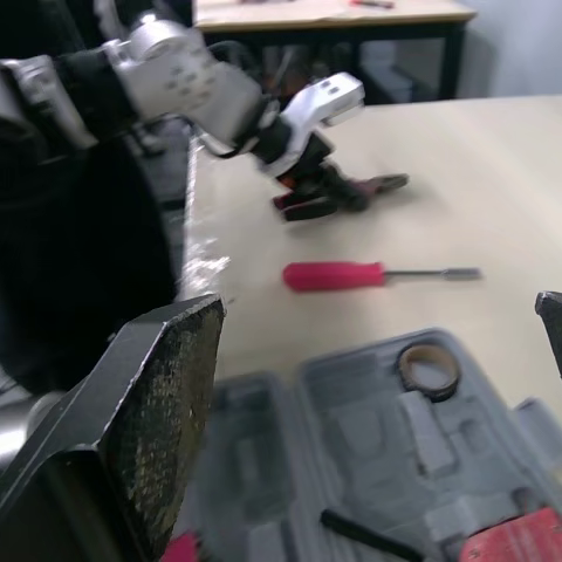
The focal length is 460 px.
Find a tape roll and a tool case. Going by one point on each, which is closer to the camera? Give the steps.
Tape roll: at (434, 356), depth ~ 32.2 cm
Tool case: at (330, 441), depth ~ 27.1 cm
Compare the depths: 27.1 < 32.2
Closer to the camera: tool case
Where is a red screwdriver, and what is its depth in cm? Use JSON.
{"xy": [317, 275], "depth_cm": 38.8}
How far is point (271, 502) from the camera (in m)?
0.245
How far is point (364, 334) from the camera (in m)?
0.355
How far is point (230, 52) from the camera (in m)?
0.390
